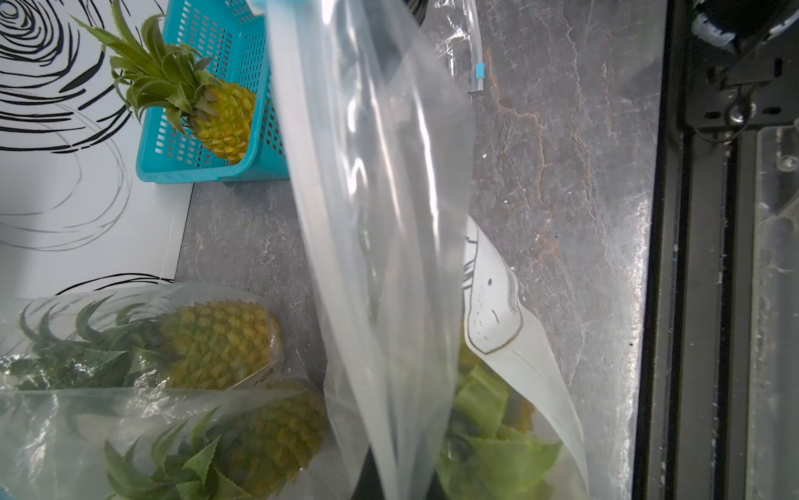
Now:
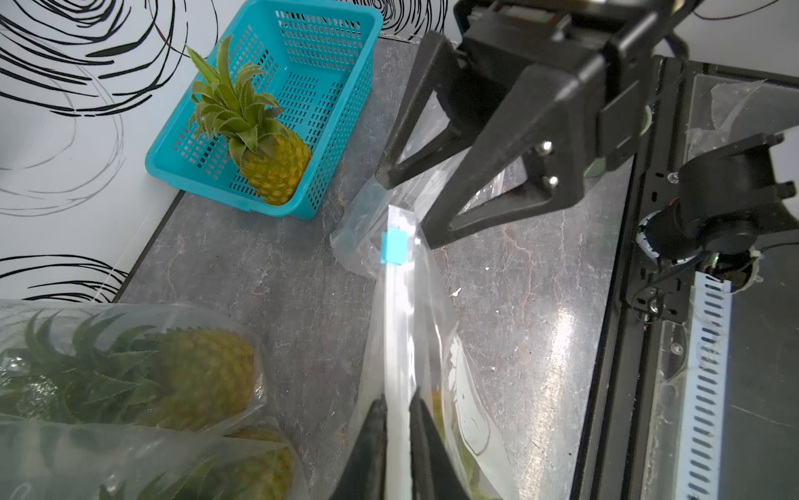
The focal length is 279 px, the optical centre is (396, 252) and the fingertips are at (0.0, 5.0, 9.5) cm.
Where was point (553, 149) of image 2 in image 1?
out of view
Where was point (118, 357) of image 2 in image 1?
[106, 333]
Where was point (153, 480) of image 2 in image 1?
[163, 434]
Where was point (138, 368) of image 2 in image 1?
[135, 341]
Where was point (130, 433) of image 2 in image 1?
[132, 395]
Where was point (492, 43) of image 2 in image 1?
out of view
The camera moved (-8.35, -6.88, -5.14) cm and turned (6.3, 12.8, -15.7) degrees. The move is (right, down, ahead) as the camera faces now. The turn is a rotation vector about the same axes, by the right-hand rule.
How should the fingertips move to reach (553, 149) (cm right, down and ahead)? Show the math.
Same point in image 1: out of view, so can't triangulate
Depth by eye: about 11.2 cm
Right of the camera: about 6.3 cm
Down from the camera: about -3.9 cm
Offset = (right, down, depth) - fingertips = (6.3, -3.9, 11.2) - (0.0, 5.0, 9.5) = (6.3, -8.9, 1.7) cm
If I closed now, would that point be between the fingertips? no
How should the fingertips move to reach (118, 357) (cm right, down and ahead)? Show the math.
Same point in image 1: (106, 333)
Lens distortion: small
Without the rotation = (106, 333) rotated by (-6.3, -12.8, 15.7) degrees = (-102, 277)
Parallax in x = -102 - 118 = -220 px
Pixels from centre = -102 - 396 = -498 px
Depth = (focal length * move right - pixels from centre * move ahead) / parallax = (279 * (-8.35) - (-498) * (-5.14)) / (-220) = (-2329.65 - 2559.72) / (-220) = -4889.37 / (-220) = 22.2 cm
Right of the camera: about -22.2 cm
Down from the camera: about 7.8 cm
Offset = (right, down, depth) - fingertips = (-22.2, 7.8, 22.2) - (0.0, 5.0, 9.5) = (-22.2, 2.8, 12.7) cm
If I closed now, would that point be between the fingertips? no
